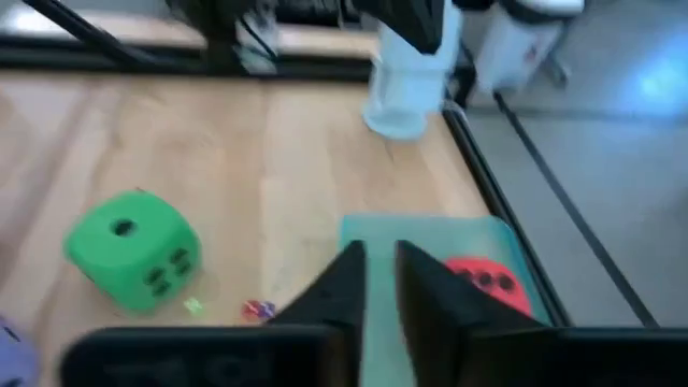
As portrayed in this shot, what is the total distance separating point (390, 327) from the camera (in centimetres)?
35.2

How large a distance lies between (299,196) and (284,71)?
0.248 m

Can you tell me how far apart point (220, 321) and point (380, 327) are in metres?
0.155

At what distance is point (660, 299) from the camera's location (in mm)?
1387

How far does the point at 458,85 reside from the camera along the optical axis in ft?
1.999

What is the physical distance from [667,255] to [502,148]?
84.8cm

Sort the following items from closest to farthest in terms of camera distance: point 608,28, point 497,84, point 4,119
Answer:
point 4,119 < point 497,84 < point 608,28

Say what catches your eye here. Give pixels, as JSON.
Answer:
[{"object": "red die", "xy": [486, 284]}]

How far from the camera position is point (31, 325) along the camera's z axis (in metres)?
0.304

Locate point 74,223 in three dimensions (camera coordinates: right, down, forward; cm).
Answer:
(-29.1, 3.0, 37.0)

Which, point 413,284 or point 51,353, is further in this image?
point 51,353

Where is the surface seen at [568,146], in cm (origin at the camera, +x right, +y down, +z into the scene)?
(125.6, -27.3, 195.2)

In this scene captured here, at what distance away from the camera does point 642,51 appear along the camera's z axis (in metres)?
2.945

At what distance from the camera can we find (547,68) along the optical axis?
250.9cm

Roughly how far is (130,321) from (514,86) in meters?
2.368

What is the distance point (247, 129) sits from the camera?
498 millimetres

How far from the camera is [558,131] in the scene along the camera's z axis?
203.0 centimetres

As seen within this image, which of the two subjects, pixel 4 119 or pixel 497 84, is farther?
pixel 497 84
